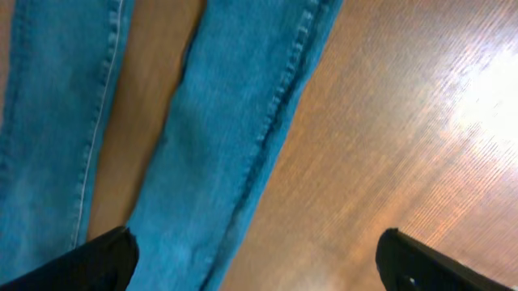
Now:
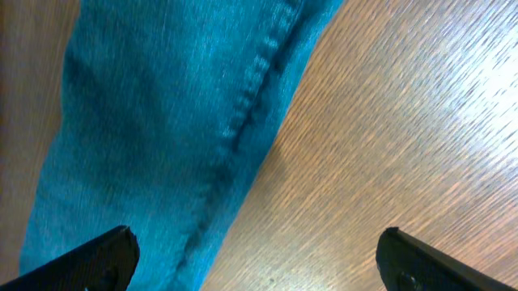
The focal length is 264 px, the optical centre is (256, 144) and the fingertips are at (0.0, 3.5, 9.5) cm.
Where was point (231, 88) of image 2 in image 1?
[260, 113]
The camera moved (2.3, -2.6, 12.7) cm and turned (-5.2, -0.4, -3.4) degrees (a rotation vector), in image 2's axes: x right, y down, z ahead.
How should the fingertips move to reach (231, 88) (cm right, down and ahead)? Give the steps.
Match in image 1: (260, 113)
Lens distortion: small
With the camera's turn undone = (260, 113) rotated by (5.2, 0.4, 3.4) degrees = (264, 89)
Parallax in x = 264 - 231 = 33 px
Pixels from centre = 264 - 256 = 8 px
Depth = (focal length * move right - pixels from centre * move ahead) / parallax = (264 * 2.3 - 8 * 12.7) / 33 = (607.2 - 101.6) / 33 = 505.6 / 33 = 15.3 cm
Right of the camera = (x - centre x) * depth / focal length = (231 - 256) * 15.3 / 264 = -1.4 cm
Down from the camera = (y - centre y) * depth / focal length = (88 - 144) * 15.3 / 264 = -3.2 cm
From the fingertips = (right, down, depth) - fingertips = (-1.4, -3.2, 15.3) - (0.0, 3.5, 9.5) = (-1.4, -6.7, 5.8) cm
Between the fingers? no
